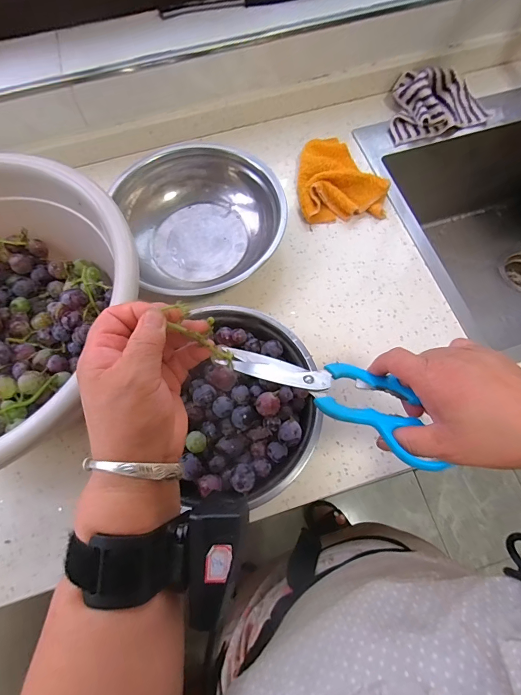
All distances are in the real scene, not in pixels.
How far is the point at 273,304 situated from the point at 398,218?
232 mm

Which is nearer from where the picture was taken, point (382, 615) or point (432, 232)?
point (382, 615)

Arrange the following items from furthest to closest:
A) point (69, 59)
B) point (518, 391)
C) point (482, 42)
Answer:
point (482, 42)
point (69, 59)
point (518, 391)

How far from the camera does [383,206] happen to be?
0.535 metres

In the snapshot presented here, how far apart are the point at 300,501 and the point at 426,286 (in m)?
0.325

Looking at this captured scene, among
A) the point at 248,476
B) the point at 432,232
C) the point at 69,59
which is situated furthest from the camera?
the point at 432,232

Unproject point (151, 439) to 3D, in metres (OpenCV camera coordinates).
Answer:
(-0.063, 0.053, 0.209)

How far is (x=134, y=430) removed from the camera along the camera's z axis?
20.3 cm

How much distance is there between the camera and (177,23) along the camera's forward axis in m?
0.529

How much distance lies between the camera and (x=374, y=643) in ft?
0.712

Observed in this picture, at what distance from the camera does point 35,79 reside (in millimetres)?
500

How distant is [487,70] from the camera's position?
63.1 centimetres

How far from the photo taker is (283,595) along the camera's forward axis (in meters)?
0.386

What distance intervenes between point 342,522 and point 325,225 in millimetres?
873

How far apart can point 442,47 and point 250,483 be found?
73.6cm

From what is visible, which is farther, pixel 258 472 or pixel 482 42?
pixel 482 42

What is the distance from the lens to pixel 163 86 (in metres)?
0.543

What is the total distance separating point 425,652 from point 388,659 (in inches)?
0.85

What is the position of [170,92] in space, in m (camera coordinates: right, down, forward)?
(-0.137, -0.388, 0.550)

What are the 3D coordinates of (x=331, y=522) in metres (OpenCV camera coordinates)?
(0.207, 0.514, 1.060)

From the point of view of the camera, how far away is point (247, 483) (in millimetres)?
359

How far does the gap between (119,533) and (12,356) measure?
0.305 metres

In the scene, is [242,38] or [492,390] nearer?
[492,390]
